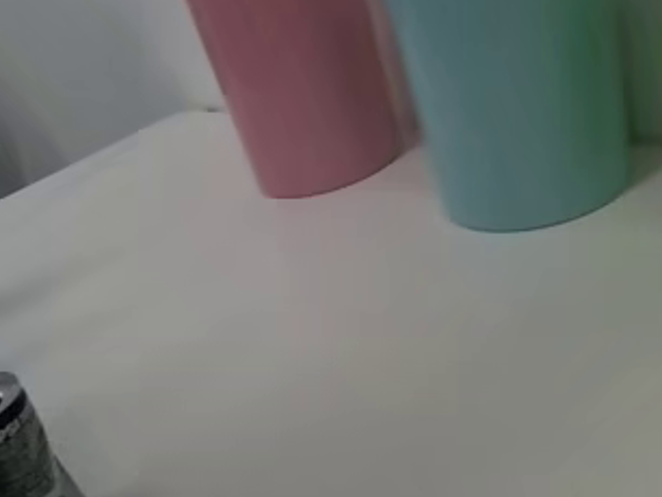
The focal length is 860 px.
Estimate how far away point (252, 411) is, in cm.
51.6
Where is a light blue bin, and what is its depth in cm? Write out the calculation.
Position in the image: (505, 18)
Edges: (409, 77), (613, 26)
Size in the image = √((613 - 409)² + (77 - 26)²) = 210 px
Actual size ≈ 14.1 cm
Distance = focal length × actual size / size in the image = 860 × 14.1 / 210 = 57.7 cm
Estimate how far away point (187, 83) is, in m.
1.181
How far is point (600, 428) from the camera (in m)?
0.419
